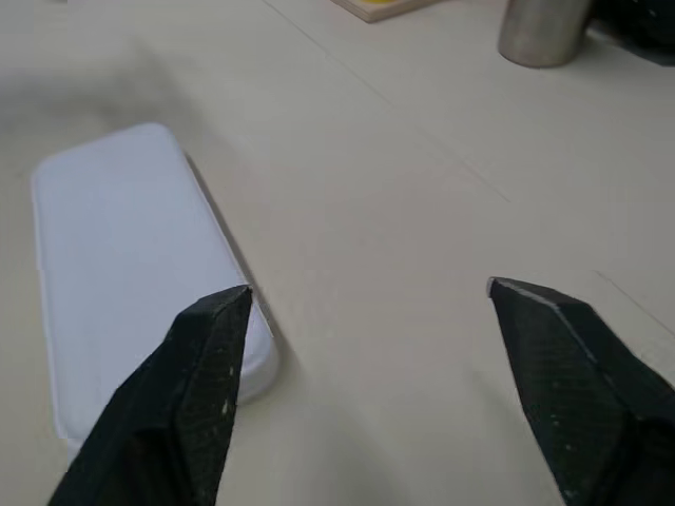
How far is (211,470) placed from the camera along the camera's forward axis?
2.78 inches

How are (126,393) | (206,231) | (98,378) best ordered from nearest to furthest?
(126,393)
(98,378)
(206,231)

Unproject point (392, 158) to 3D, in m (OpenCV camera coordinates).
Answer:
(0.042, -0.067, 0.290)

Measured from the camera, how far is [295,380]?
0.190m

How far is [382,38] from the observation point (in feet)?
1.340

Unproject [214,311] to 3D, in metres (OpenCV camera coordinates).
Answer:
(-0.022, 0.011, 0.079)

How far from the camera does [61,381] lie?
182 millimetres

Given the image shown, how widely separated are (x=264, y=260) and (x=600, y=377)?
0.189 metres

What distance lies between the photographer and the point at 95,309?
0.197m

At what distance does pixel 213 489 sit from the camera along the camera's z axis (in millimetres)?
71

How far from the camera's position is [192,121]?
1.052 ft

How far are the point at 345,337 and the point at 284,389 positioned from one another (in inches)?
1.50

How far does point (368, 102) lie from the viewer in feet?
1.099

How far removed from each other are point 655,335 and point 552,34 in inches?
10.37

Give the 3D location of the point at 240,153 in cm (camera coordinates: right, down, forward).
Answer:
(-6.4, -7.1, 29.4)

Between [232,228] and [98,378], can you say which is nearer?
[98,378]

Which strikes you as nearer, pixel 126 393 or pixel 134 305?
pixel 126 393

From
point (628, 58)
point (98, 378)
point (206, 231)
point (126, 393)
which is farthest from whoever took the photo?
point (628, 58)

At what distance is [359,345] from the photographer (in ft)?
0.658

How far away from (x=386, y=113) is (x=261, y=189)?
0.410 ft

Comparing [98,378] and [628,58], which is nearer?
[98,378]

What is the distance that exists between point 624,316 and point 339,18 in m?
0.393

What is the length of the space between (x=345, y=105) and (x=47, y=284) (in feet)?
0.781
